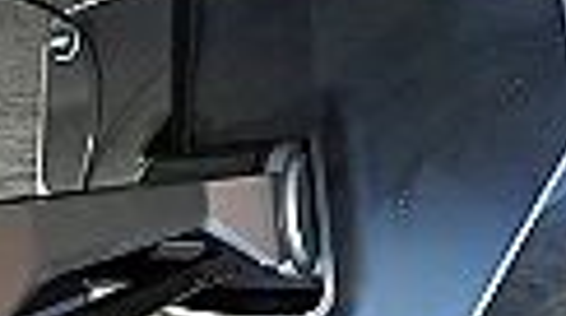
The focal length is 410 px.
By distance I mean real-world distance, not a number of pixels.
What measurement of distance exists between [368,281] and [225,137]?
0.764 feet

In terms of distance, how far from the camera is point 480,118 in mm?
369

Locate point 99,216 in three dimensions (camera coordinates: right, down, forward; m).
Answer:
(-0.086, 0.027, 0.191)

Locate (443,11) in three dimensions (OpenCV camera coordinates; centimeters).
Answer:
(15.5, -14.1, 38.9)

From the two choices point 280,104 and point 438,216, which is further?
point 280,104

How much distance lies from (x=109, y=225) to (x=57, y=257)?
28 millimetres

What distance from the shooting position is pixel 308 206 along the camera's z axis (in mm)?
368

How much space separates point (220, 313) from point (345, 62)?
289 millimetres

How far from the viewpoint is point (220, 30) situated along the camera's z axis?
0.527 m

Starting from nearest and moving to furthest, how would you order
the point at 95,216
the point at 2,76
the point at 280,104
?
1. the point at 95,216
2. the point at 280,104
3. the point at 2,76

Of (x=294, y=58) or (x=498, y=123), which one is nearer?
(x=498, y=123)

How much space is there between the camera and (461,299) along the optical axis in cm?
36.1

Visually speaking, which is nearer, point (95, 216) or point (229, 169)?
point (95, 216)

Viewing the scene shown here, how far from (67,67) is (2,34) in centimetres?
61.3

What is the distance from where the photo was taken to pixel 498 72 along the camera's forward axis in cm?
36.7

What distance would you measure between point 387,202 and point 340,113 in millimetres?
100

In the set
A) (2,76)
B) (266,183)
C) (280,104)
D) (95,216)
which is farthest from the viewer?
(2,76)

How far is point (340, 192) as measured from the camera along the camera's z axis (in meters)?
0.407

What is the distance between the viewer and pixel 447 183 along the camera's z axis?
0.373 meters

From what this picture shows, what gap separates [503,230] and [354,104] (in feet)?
0.580

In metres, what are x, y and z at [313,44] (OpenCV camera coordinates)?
(0.035, -0.133, 0.471)

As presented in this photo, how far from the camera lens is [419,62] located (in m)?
0.393

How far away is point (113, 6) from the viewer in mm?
551
